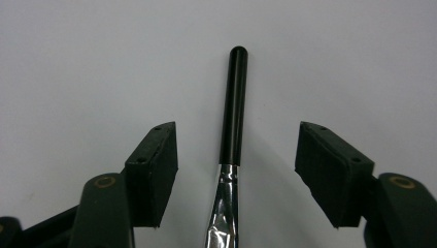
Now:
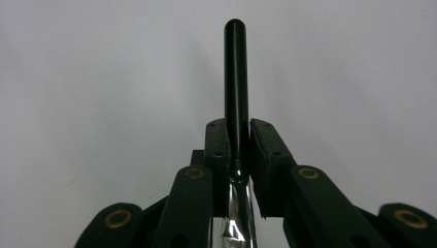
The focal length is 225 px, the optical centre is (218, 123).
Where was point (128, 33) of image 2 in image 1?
[86, 19]
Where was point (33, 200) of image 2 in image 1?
out of view
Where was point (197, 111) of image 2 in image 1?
[177, 91]
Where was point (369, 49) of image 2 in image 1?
[357, 0]
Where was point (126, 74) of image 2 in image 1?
[88, 63]
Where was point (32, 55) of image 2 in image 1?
out of view
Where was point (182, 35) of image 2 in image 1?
[149, 13]
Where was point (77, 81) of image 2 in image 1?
[30, 77]
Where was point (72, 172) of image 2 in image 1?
[31, 185]
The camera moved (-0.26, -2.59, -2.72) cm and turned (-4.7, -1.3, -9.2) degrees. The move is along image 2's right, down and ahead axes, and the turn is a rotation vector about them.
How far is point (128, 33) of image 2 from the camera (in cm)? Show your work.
Same point in image 1: (86, 19)
Lens distortion: small
Without the rotation = (86, 19) rotated by (4.7, 1.3, 9.2) degrees = (107, -23)
Disparity in y = -23 - 33 = -56 px
Pixels from centre = -23 - 123 = -146 px
Depth = (focal length * move down - pixels from centre * move ahead) / disparity = (225 * (-2.59) - (-146) * (-2.72)) / (-56) = (-582.75 - 397.12) / (-56) = -979.87 / (-56) = 17.5 cm
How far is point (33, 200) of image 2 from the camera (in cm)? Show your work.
Same point in image 1: out of view, so can't triangulate
Depth by eye: about 14.7 cm
